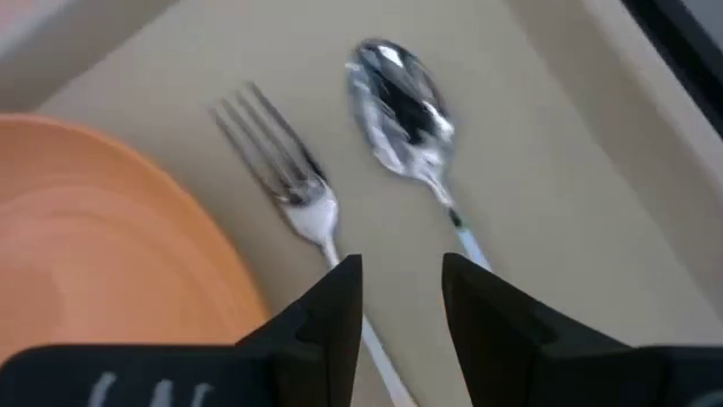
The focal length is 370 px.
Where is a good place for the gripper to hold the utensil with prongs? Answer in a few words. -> By its handle
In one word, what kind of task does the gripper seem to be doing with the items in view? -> Sorting
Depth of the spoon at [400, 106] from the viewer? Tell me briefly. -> The spoon at [400, 106] has a depth from the camera of 13.8cm.
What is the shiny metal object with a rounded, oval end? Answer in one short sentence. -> It is a spoon.
